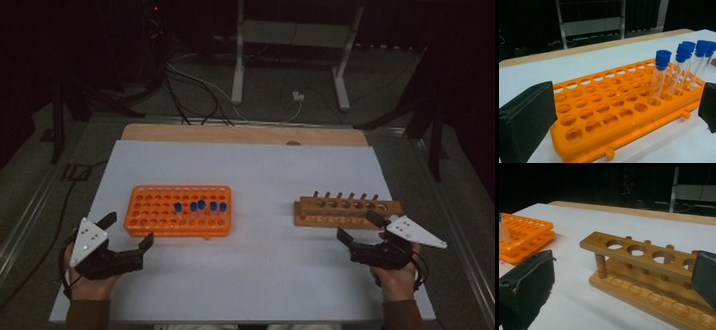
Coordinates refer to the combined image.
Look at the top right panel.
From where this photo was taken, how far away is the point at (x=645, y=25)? 2524 mm or so.
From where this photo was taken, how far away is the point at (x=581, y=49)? 516 mm or so.
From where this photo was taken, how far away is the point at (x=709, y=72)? 353 mm or so.
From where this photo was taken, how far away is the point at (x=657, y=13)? 2472 mm or so.
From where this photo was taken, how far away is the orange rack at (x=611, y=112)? 189 mm or so.
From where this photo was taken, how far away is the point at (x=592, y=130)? 180 mm or so.
